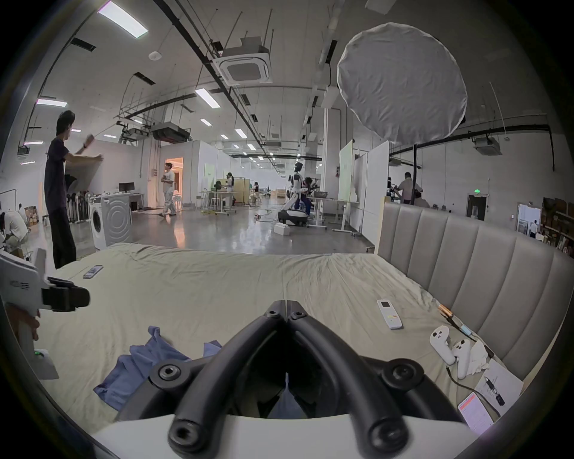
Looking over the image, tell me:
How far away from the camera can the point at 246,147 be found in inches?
271.84

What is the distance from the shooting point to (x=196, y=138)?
20.944 feet

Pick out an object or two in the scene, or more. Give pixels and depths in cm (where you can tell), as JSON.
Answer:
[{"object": "white remote control", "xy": [389, 314], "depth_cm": 44.2}, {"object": "grey padded headboard", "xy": [465, 264]}, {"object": "phone", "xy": [92, 272]}]

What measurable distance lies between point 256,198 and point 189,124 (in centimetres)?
467.4

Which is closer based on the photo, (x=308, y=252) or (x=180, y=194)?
(x=308, y=252)

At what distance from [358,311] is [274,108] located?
7765mm

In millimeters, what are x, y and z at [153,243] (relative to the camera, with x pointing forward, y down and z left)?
(2320, 234, 2288)

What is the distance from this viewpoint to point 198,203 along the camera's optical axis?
6315 mm

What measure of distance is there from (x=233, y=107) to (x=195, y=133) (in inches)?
84.95

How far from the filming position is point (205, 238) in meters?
2.88

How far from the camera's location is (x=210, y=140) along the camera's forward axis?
6662 mm

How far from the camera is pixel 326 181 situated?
5509 mm

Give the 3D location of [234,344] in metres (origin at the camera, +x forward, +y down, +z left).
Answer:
(0.062, 0.051, 0.023)

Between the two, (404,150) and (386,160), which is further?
(404,150)

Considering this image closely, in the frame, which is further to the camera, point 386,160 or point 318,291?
point 386,160

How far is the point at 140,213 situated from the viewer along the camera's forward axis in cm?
489.7

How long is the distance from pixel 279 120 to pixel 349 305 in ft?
26.42

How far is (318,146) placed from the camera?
6742 mm
